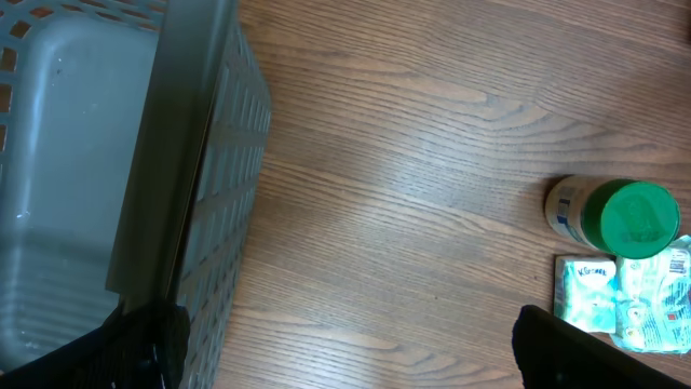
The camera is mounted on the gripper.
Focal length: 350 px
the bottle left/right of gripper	right
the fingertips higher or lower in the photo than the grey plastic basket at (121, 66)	lower
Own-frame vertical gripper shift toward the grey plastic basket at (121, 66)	up
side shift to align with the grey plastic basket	left by 0.23 m
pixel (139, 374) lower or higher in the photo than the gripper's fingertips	lower
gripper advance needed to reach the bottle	0.18 m
